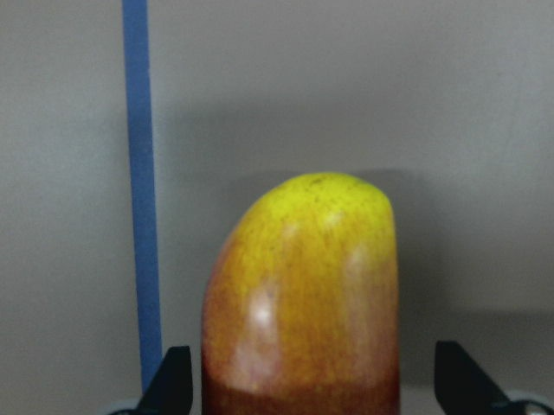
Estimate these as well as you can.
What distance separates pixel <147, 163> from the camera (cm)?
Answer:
16.4 centimeters.
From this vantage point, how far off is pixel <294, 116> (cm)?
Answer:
15.4 centimeters.
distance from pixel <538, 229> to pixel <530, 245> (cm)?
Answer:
0.7 centimeters.
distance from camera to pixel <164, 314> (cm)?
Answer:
17.1 centimeters.
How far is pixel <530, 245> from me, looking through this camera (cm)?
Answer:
15.1 centimeters.
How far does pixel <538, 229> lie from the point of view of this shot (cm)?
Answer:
15.0 centimeters.
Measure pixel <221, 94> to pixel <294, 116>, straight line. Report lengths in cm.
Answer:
3.0 centimeters.
